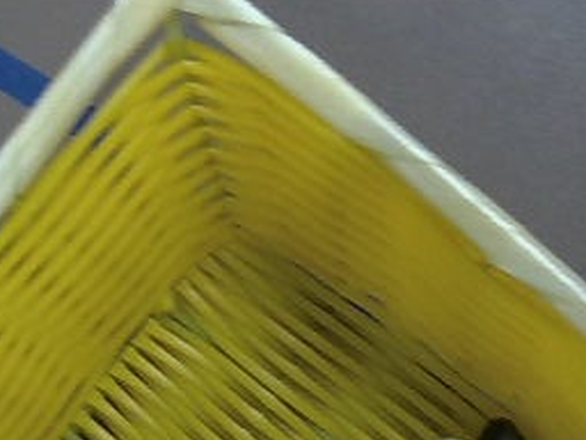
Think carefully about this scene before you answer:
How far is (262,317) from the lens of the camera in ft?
0.916

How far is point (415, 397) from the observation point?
27.2 cm

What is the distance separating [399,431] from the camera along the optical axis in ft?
0.893

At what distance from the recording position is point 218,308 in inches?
11.04
